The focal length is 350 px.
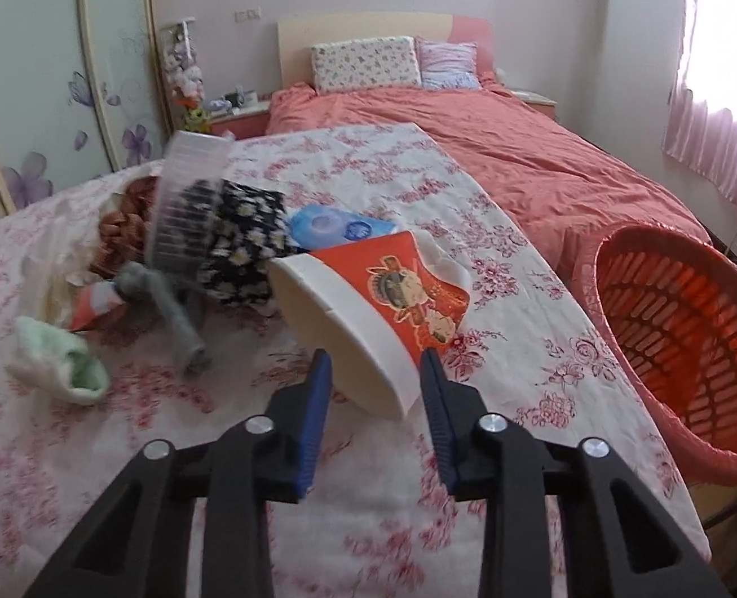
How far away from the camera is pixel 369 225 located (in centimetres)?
22.7

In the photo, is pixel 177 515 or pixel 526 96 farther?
pixel 526 96

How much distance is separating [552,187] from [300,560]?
99.2cm

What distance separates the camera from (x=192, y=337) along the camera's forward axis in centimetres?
14.9

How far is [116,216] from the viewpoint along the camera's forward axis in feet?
0.74

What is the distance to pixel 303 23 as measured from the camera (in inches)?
66.15

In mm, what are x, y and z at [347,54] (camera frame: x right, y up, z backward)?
(-142, 1496, -1746)

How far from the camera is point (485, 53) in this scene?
1.93 m

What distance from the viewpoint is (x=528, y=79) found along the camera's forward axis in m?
2.19

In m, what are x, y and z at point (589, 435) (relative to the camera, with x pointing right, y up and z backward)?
(0.105, -0.067, -0.132)

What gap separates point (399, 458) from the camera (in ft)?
0.44

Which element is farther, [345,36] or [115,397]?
[345,36]

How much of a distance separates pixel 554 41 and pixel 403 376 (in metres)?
3.18

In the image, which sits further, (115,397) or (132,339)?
(132,339)

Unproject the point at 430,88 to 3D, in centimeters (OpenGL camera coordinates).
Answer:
(38.3, 130.7, -185.1)

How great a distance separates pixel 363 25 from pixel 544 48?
4.996ft

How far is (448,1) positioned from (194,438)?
274.9 cm

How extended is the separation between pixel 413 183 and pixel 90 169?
1692 millimetres

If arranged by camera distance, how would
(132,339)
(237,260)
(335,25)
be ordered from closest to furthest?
(237,260)
(132,339)
(335,25)

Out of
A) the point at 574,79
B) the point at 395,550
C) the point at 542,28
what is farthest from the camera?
the point at 574,79

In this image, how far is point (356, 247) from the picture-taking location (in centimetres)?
16.5

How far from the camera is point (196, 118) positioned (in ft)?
6.05

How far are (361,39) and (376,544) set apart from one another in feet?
7.75
